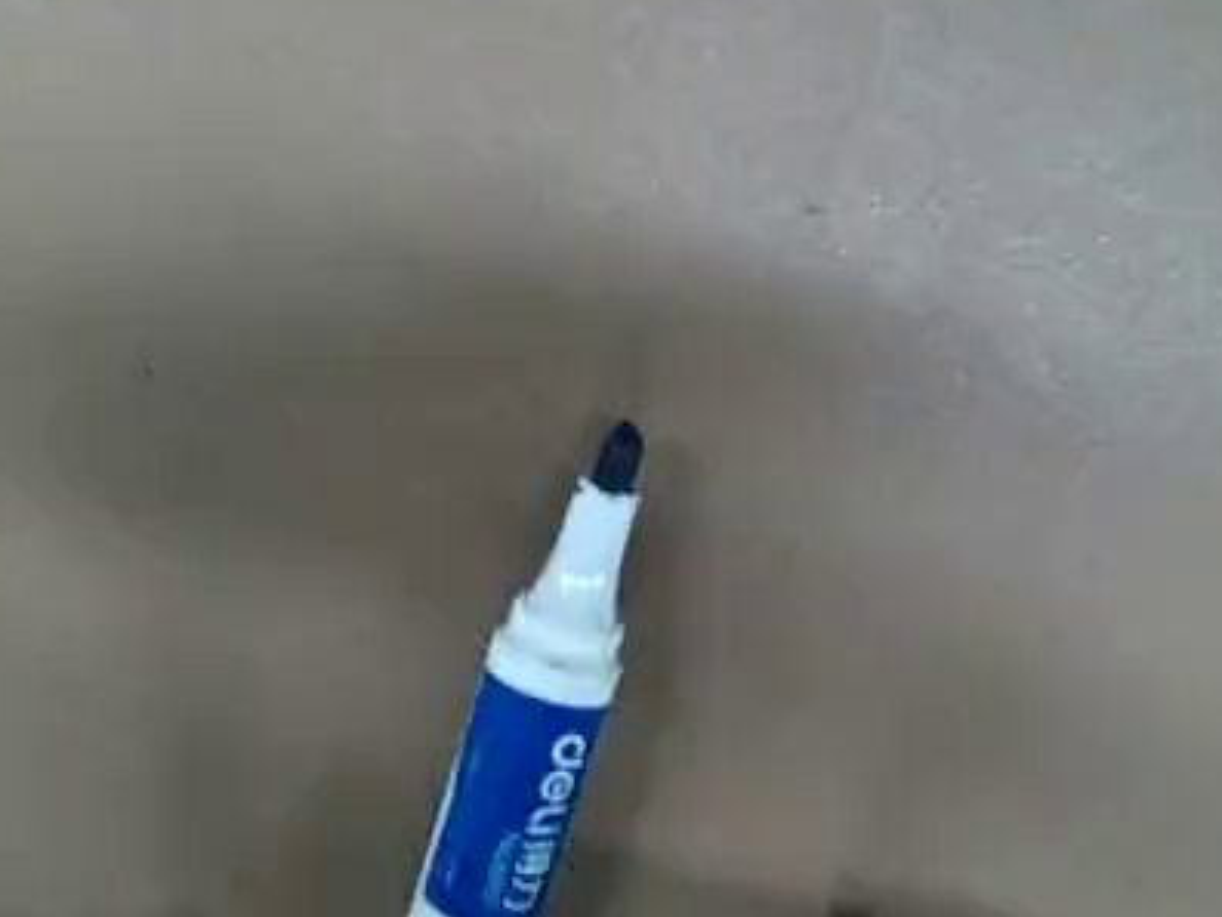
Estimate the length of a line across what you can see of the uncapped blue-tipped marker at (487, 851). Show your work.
True size ≈ 1.5 cm
Edge pixels: (431, 834), (558, 874)
Size in pixels = √((558 - 431)² + (874 - 834)²) = 133 px
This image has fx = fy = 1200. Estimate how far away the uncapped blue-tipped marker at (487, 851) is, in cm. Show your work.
Distance = focal length · true size / size in pixels = 1200 · 1.5 / 133 = 13.5 cm
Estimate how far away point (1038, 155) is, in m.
0.125
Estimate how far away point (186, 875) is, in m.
0.150
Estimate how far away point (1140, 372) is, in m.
0.128
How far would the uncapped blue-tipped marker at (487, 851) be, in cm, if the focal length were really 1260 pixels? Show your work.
Distance = focal length · true size / size in pixels = 1260 · 1.5 / 133 = 14.2 cm
